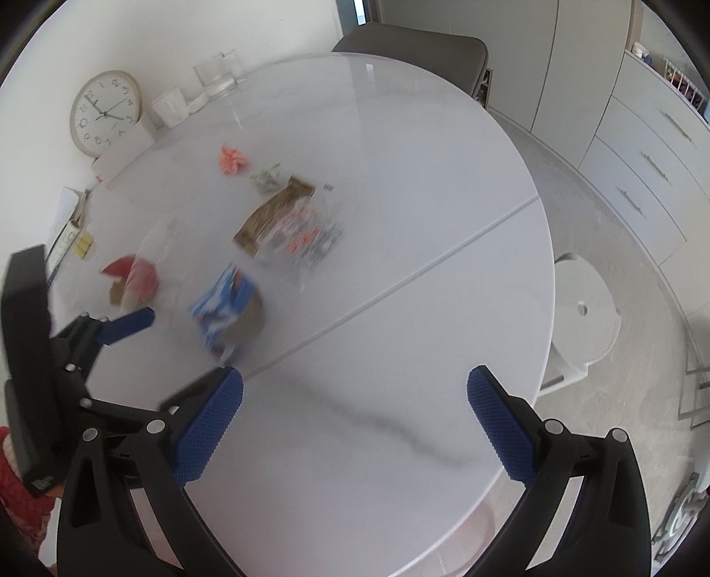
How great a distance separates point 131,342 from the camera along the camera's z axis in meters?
0.254

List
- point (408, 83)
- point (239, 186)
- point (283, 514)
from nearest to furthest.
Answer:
point (283, 514)
point (239, 186)
point (408, 83)

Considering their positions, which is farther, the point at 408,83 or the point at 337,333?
the point at 408,83

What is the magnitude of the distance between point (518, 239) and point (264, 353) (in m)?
0.265

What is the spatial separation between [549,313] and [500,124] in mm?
1804

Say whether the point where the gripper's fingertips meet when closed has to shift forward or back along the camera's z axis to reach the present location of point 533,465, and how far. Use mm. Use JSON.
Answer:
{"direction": "back", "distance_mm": 76}

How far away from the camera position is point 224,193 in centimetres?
32.2

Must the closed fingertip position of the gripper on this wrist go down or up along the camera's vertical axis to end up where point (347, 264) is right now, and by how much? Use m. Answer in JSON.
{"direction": "up", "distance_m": 0.062}

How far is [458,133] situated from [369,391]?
336mm

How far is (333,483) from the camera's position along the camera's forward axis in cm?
17.6

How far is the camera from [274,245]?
0.236m

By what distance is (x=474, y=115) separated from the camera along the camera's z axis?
324mm

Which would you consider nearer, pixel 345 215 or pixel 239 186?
pixel 345 215

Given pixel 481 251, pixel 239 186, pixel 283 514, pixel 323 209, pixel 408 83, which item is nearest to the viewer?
pixel 283 514

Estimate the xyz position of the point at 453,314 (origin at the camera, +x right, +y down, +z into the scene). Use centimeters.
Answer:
(8.3, 1.8, 21.6)

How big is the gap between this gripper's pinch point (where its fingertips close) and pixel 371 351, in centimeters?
8.7

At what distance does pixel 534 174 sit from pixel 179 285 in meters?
1.636

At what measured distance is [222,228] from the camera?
11.63 inches

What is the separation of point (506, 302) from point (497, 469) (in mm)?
142

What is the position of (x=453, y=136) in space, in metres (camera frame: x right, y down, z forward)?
(0.133, -0.209, 0.306)

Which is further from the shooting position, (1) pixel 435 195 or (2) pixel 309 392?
(1) pixel 435 195

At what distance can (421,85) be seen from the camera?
377 mm

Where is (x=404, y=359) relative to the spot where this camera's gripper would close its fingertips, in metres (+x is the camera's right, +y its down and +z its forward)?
(0.038, 0.016, 0.079)

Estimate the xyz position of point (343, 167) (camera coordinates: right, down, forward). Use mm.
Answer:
(-12, -150, 304)

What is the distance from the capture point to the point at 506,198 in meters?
0.256

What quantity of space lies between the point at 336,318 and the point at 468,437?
14.7cm

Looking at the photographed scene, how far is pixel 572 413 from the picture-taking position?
0.717 metres
